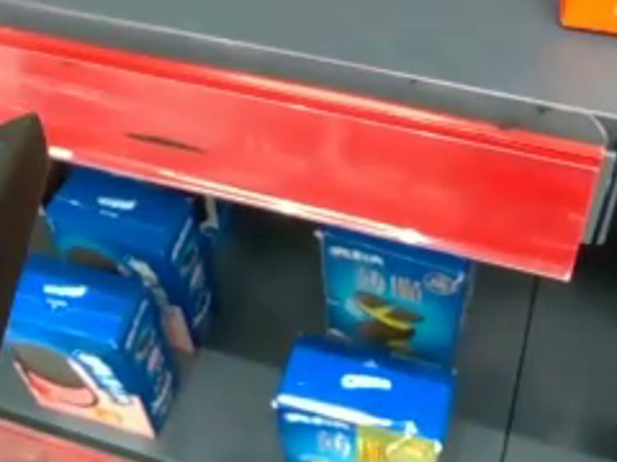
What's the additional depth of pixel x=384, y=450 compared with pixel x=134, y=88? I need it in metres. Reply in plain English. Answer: 0.228 m.
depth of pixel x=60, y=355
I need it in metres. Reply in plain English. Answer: Close to 0.533 m.
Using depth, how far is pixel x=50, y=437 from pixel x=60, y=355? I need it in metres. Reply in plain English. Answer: It's about 0.103 m.
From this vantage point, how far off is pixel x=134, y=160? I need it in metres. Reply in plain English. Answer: Roughly 0.277 m from the viewpoint.
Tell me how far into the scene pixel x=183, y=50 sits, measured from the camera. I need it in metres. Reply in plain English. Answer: Estimated at 0.254 m.
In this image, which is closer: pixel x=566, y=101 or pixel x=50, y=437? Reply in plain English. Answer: Pixel x=566, y=101 is nearer the lens.
